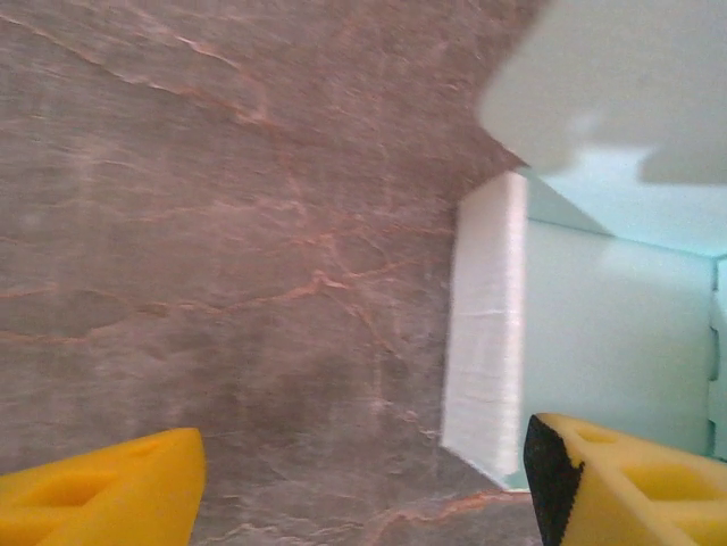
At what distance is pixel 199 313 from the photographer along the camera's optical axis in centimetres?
15.7

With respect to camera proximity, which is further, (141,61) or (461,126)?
(461,126)

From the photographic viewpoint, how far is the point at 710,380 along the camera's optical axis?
0.22m

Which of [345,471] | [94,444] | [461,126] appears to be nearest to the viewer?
[94,444]

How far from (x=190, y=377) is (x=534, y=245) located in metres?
0.15

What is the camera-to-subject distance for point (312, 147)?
0.18 metres

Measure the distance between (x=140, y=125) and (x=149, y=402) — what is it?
0.10m

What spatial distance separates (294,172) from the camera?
17.4 cm

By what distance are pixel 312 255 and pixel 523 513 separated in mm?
137

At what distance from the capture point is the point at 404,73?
193 millimetres

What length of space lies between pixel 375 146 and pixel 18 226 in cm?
13.0

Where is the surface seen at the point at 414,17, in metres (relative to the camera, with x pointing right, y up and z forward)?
(0.025, 0.114, 0.198)

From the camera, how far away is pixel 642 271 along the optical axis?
21.6 centimetres

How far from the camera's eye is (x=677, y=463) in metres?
0.07

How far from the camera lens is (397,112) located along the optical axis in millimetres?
189

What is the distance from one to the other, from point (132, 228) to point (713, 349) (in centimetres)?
27.3

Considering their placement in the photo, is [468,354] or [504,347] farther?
[468,354]

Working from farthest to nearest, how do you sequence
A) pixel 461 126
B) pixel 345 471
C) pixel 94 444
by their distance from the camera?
pixel 461 126, pixel 345 471, pixel 94 444

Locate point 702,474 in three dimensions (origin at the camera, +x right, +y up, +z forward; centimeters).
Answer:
(5.1, -2.9, 6.5)

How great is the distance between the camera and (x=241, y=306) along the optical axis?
0.16 meters

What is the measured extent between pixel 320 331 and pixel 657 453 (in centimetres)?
11.7

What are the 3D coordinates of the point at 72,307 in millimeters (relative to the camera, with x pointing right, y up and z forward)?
(-94, -11, 146)

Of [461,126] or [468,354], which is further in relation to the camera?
[461,126]
